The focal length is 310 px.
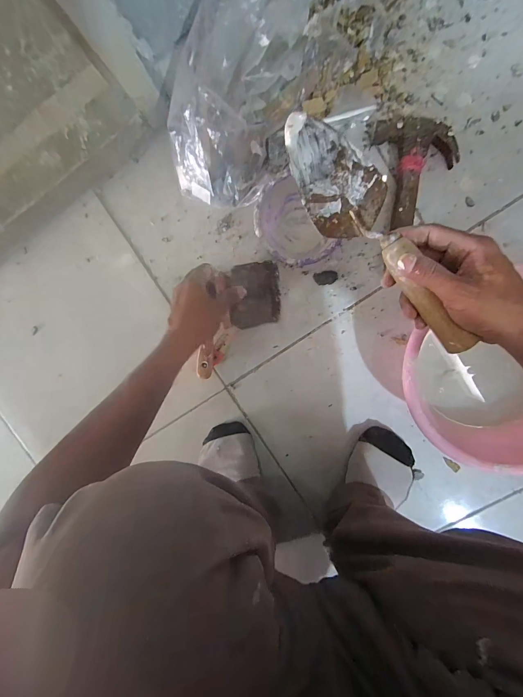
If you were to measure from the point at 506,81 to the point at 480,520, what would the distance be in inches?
26.26

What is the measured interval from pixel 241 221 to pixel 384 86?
27.9 cm

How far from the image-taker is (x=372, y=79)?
440 millimetres

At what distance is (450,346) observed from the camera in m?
0.30

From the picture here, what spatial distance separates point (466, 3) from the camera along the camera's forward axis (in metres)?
0.42

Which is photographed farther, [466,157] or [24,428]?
[24,428]

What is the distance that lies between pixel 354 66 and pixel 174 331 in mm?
457

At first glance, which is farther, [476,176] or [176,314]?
[476,176]

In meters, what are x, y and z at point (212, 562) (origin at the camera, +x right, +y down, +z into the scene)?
(-0.024, 0.106, 0.151)

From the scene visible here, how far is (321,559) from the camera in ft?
1.80

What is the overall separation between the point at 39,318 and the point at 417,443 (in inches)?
27.38

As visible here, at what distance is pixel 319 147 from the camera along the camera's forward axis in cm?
31.7

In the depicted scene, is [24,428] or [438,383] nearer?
[438,383]

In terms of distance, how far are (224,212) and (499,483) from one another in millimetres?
627

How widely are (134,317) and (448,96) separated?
58.9 centimetres

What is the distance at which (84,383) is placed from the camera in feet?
1.79

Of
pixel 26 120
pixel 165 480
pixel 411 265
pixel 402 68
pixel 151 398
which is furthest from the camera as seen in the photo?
pixel 26 120

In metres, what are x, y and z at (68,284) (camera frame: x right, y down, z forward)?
(-0.334, -0.112, 0.530)

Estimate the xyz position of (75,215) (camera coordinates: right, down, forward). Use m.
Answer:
(-0.310, -0.221, 0.507)

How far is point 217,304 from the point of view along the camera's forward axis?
424mm

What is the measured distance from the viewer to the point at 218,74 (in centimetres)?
38.6

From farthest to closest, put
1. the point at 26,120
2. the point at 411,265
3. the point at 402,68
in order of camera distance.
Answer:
the point at 26,120 > the point at 402,68 > the point at 411,265

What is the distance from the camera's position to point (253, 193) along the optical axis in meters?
0.46
